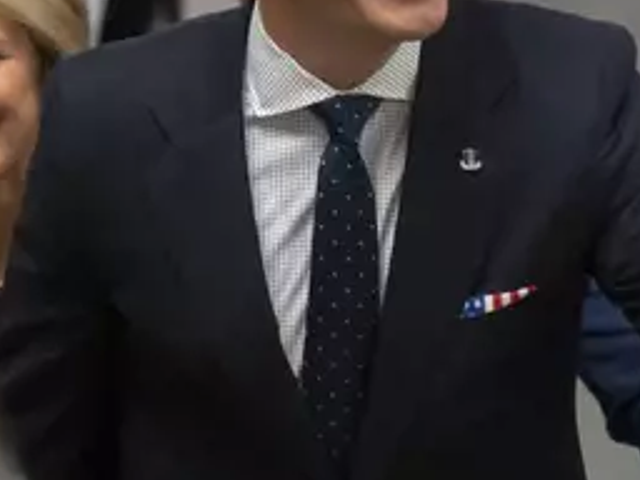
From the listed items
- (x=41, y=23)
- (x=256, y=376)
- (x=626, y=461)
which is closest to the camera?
(x=256, y=376)

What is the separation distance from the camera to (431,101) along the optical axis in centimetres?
454

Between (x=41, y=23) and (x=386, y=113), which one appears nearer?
(x=386, y=113)

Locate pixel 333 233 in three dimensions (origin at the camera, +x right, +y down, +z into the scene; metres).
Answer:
(0.01, -0.01, 4.49)

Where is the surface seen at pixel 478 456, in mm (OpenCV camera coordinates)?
(136, 186, 4534)

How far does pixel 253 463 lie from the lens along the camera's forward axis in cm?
452

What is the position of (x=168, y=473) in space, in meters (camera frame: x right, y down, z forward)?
(-0.13, 0.20, 4.62)

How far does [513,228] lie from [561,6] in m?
3.31

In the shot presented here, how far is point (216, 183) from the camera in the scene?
4527 millimetres

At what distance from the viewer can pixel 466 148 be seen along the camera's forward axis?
14.8 ft

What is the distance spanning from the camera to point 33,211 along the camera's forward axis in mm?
4666

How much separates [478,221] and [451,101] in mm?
127

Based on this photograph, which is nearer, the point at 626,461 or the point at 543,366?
the point at 543,366

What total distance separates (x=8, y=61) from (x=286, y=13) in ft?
5.07

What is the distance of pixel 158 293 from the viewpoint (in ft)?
14.9

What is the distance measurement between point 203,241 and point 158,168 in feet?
0.28

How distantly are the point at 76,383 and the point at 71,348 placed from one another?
4 cm

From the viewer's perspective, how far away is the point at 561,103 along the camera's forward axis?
4.56 meters

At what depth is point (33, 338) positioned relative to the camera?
4644mm

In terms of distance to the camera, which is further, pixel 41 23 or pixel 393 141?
pixel 41 23

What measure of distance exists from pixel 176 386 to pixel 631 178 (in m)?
0.43

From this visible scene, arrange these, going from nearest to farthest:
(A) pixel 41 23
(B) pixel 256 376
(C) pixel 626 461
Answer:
(B) pixel 256 376 < (A) pixel 41 23 < (C) pixel 626 461

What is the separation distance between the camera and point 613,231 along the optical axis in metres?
4.52
